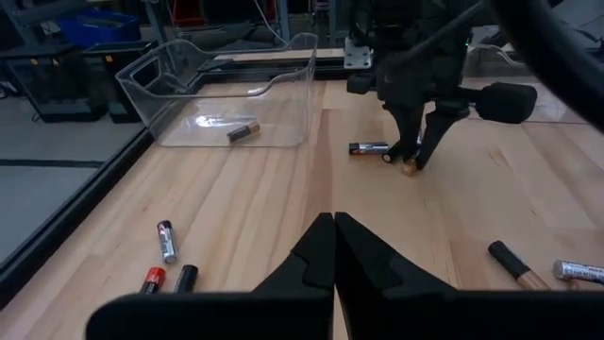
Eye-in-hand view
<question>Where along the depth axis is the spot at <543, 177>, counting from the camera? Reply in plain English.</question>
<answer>In camera coordinates, the spot at <543, 177> has a depth of 33.4 centimeters.</answer>
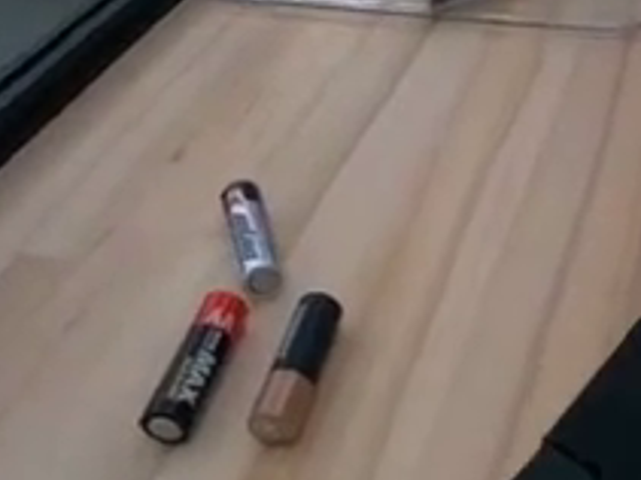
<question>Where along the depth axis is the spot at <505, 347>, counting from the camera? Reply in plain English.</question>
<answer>In camera coordinates, the spot at <505, 347> has a depth of 29.6 centimeters.</answer>
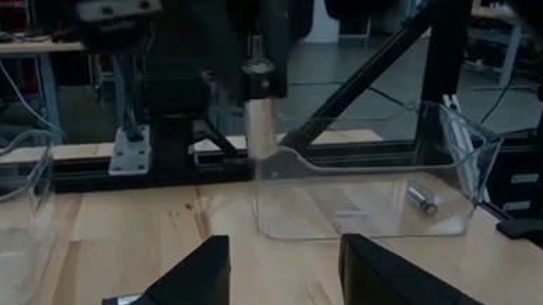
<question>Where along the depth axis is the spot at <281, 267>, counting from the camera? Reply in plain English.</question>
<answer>In camera coordinates, the spot at <281, 267> has a depth of 42.1 centimeters.</answer>
